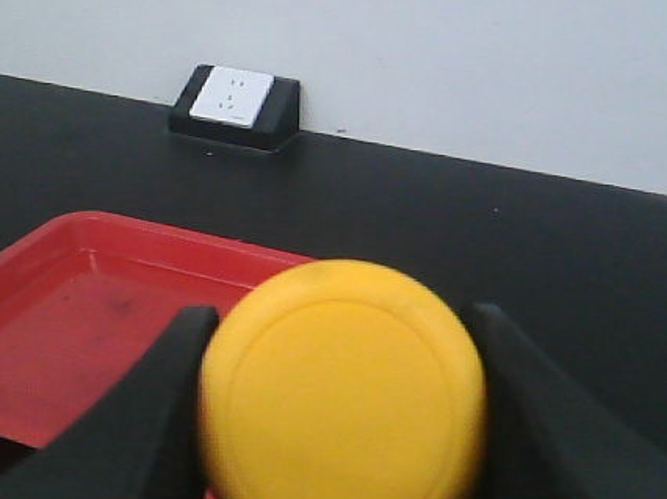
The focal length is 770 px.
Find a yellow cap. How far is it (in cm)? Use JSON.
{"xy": [343, 379], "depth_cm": 9.4}
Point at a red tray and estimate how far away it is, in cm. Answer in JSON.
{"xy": [19, 344], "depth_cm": 57.8}
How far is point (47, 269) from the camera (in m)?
0.672
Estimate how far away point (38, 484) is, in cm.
7.5
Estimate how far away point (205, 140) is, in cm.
97.6
